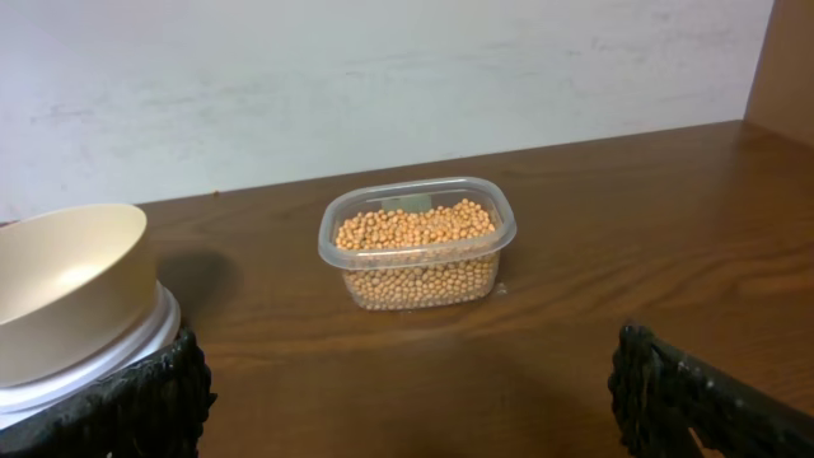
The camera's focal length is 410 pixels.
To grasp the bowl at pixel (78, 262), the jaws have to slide left.
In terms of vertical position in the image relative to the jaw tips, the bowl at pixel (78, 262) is further up.
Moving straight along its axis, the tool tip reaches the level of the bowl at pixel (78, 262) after 25 centimetres.
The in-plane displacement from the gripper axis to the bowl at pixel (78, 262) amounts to 30 centimetres left and 11 centimetres down.
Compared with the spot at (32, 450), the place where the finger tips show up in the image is higher.
